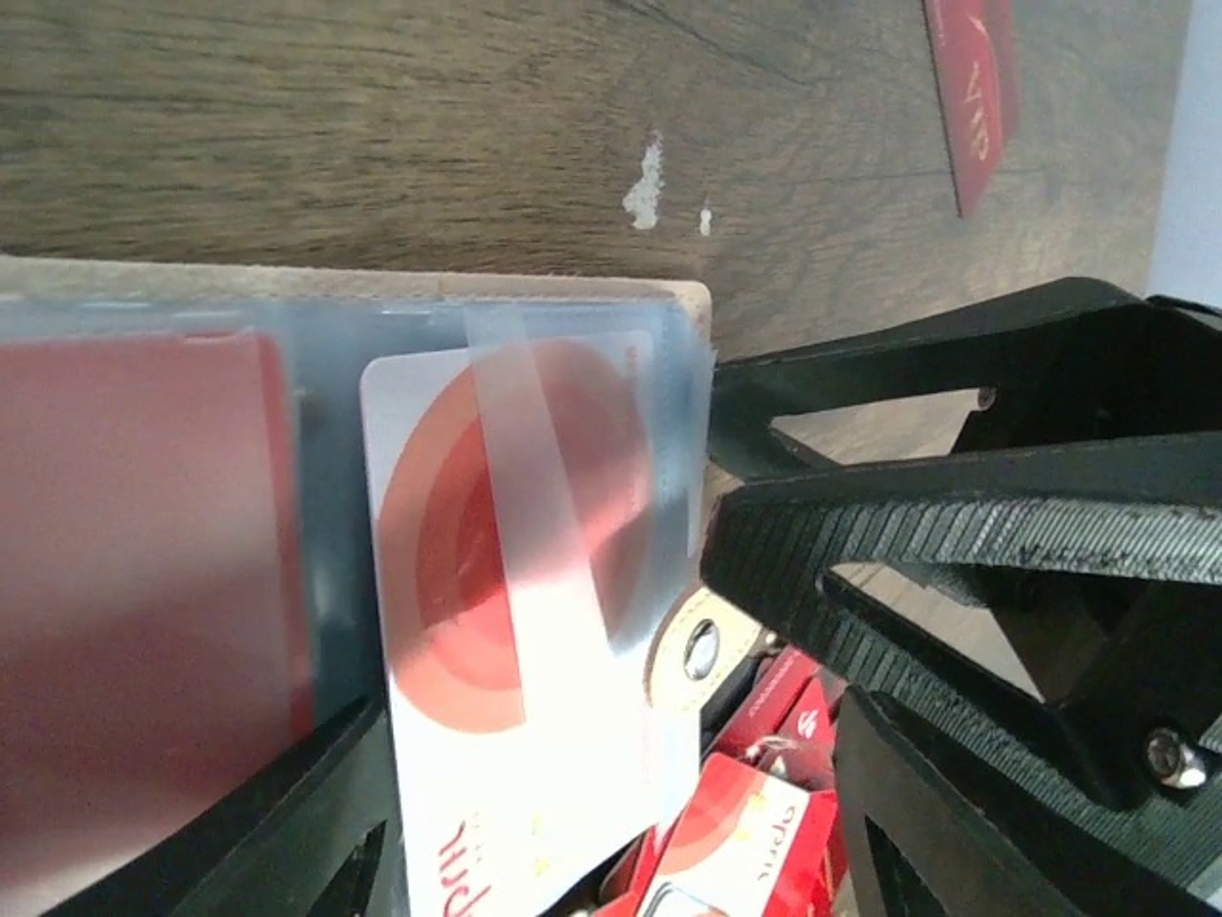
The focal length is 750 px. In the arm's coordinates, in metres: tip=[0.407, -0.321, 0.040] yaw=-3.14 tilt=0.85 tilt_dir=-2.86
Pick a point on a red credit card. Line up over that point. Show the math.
Red credit card: at (978, 48)
Where the gripper would land: (534, 691)
Gap right in the picture ≈ 0.182 m
Gap up in the picture ≈ 0.124 m
Picture right, in the arm's axes = (cos(yaw), sin(yaw)) = (cos(-3.14), sin(-3.14)) = (-1.000, -0.002)
Picture up, in the arm's axes = (-sin(yaw), cos(yaw)) = (0.002, -1.000)
Move = gap right × picture right + gap up × picture up = 0.182 × (-1.000, -0.002) + 0.124 × (0.002, -1.000) = (-0.182, -0.124) m
Goal = tip + move = (0.407, -0.321) + (-0.182, -0.124) = (0.225, -0.445) m
Distance to move = √((-0.182)² + (-0.124)²) = 0.220 m
Lined up to begin with (within 0.02 m)? 0.220 ≥ 0.02, so no
